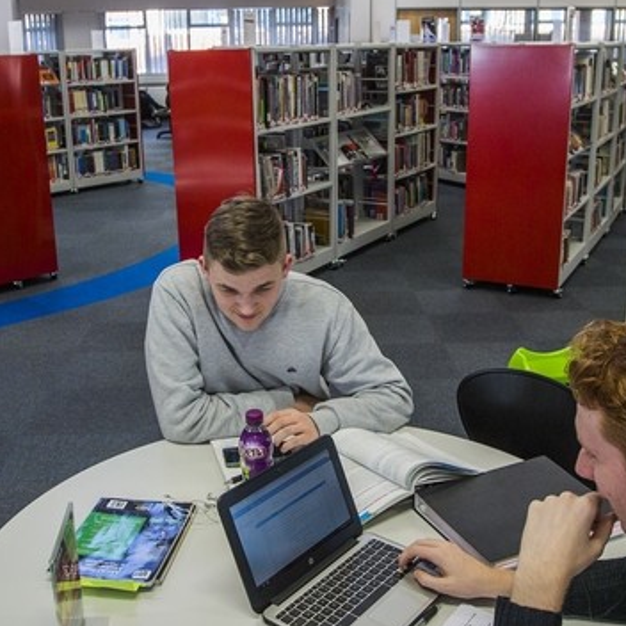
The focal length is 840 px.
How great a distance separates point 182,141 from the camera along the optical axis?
5961 millimetres

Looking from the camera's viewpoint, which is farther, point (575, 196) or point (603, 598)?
point (575, 196)

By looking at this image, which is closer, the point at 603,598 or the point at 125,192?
the point at 603,598

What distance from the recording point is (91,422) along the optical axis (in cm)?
423

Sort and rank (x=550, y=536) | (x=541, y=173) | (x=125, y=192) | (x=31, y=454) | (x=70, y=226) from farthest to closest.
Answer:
(x=125, y=192) → (x=70, y=226) → (x=541, y=173) → (x=31, y=454) → (x=550, y=536)

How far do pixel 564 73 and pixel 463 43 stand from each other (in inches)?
161

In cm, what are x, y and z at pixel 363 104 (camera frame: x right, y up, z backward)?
(46, 189, -755)

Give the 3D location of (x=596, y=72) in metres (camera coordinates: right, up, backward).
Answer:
(2.33, 1.98, -6.89)

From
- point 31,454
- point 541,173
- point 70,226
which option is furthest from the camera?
point 70,226

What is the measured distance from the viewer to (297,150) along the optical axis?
650cm

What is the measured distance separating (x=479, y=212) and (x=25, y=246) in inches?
137

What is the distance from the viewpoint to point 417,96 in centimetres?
871

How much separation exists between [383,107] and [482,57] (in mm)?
1780

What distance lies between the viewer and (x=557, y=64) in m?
5.77

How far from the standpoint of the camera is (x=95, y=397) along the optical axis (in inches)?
179

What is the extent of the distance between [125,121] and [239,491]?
35.2 feet

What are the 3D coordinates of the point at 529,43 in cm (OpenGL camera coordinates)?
(152, 190, -588)

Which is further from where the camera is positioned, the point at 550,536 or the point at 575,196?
the point at 575,196

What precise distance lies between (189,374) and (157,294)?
25cm

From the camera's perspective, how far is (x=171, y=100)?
599 cm

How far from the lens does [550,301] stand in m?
6.13

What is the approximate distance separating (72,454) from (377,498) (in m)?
2.43

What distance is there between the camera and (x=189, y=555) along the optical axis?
1.70 meters
